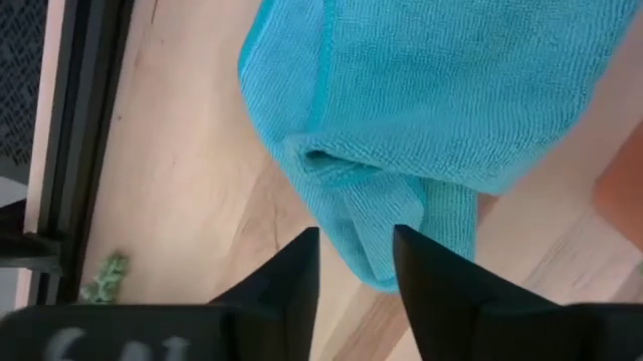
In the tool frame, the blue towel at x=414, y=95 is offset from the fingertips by 1.3 in to the right, 1.6 in up and 2.6 in forward.
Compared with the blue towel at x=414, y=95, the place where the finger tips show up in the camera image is lower.
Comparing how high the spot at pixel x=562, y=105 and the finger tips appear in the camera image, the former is higher.
